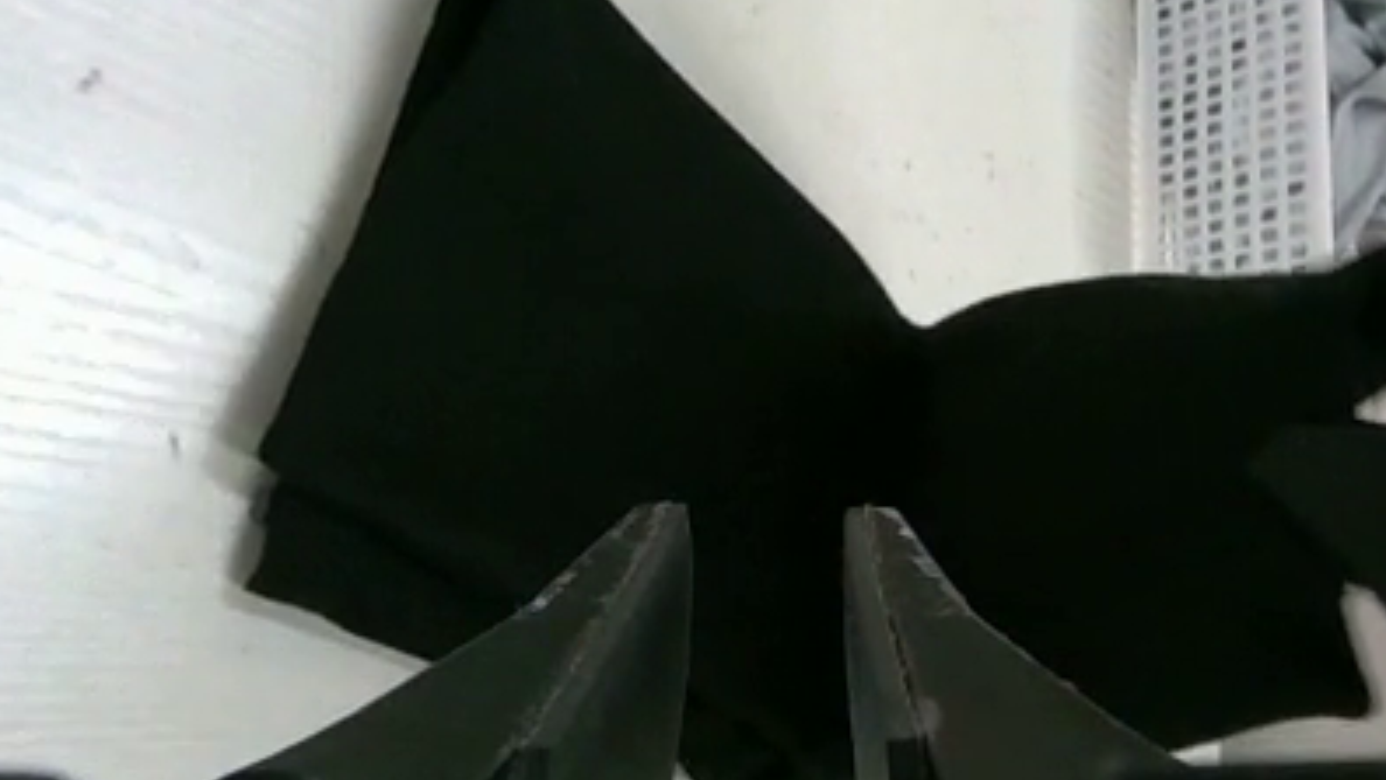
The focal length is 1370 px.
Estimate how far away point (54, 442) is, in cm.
22.3
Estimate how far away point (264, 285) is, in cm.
26.0
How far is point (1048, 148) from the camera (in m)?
0.62
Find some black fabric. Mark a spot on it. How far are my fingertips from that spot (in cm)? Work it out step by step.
Where the fingertips would meet: pixel (760, 539), depth ≈ 14.9 cm
Black fabric: pixel (586, 316), depth ≈ 32.7 cm
Forward = object depth - fingertip depth = 32.7 - 14.9 = 17.8 cm
Right of the fingertips ≈ -4.7 cm
Down from the fingertips ≈ -3.3 cm
Distance = √(forward² + right² + down²) = √(17.8² + (-4.7)² + (-3.3)²) = 18.7 cm
